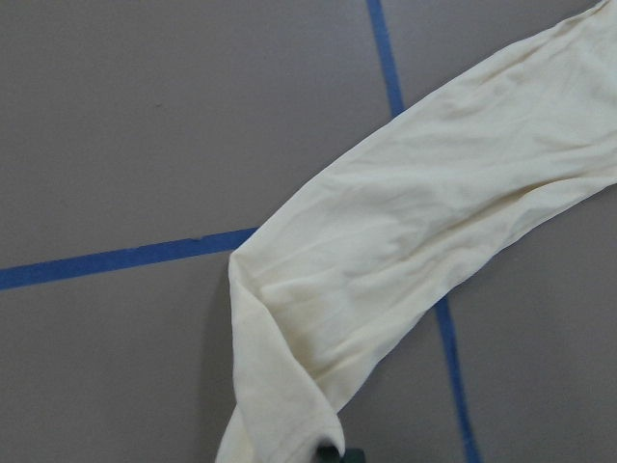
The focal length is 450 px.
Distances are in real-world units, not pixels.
- So how far is pixel [134, 199] from pixel [451, 63]?
- Roughly 22.2 centimeters in a straight line.
- Which has the larger depth value, pixel [451, 63] or pixel [134, 199]?
- It would be pixel [451, 63].
- Between pixel [46, 188] and pixel [221, 341], what's the distance?
- Approximately 11.8 centimeters.
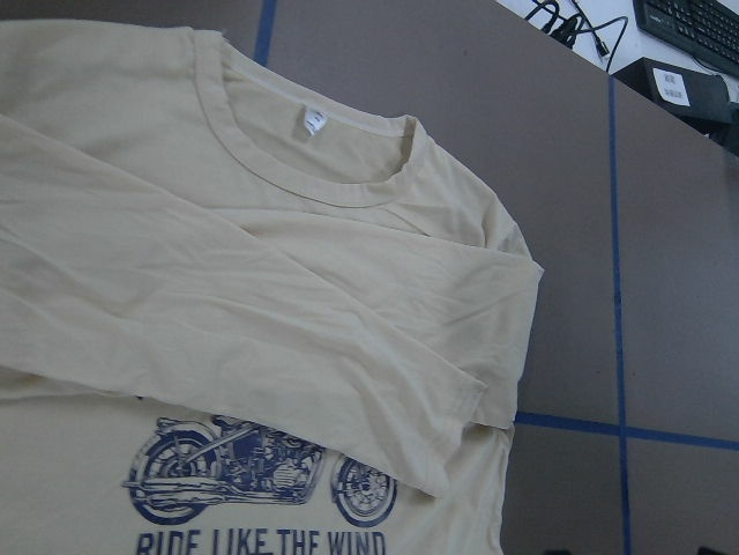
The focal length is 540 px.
- So how far is pixel [159, 275] from pixel [521, 500]?
- Roughly 32.6 centimeters in a straight line.
- Which has the larger depth value, pixel [521, 500] or pixel [129, 223]?
- It would be pixel [521, 500].
- Between pixel [292, 419] and pixel [168, 456], what's the distance?
- Approximately 7.5 centimeters.
